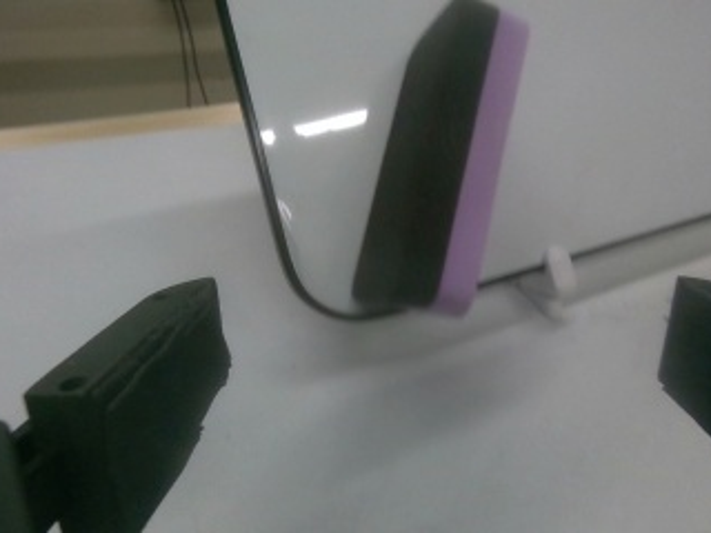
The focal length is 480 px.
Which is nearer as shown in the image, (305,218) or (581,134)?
(305,218)

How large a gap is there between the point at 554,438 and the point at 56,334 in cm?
22.1

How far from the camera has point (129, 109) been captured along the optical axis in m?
1.347

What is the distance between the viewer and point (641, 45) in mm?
244

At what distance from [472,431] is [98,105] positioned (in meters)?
1.424

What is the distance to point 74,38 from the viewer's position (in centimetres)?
122.0

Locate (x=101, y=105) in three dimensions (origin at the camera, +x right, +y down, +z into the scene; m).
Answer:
(-0.665, -0.424, 1.317)

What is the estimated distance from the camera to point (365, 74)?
0.201 meters

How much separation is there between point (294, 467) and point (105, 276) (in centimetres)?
15.0

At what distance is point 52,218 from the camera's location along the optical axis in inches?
11.66

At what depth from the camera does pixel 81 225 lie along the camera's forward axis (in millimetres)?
291

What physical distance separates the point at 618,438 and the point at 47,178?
360 mm

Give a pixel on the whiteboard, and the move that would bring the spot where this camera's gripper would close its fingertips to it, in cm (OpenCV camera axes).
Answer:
[656,109], offset (14.3, -9.2, 13.3)

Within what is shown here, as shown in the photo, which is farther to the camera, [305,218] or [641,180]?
[641,180]

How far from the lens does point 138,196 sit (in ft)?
1.030

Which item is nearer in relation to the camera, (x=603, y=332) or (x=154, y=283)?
(x=603, y=332)

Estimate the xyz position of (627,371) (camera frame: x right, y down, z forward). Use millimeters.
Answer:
(122, 47, 206)

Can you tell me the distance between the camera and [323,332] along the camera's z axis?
0.227 meters

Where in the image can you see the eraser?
(438, 156)
